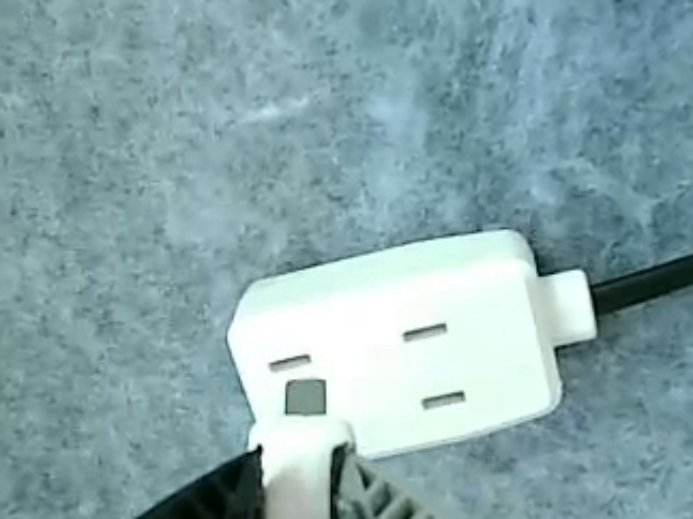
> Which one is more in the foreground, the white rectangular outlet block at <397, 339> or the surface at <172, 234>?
white rectangular outlet block at <397, 339>
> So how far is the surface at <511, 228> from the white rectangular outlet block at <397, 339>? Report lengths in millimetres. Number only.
30
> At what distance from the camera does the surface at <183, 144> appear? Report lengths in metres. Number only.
0.169
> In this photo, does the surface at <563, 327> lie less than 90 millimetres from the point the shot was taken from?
no
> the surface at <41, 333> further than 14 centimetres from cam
yes
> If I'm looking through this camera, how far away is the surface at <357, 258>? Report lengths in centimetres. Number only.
16.7
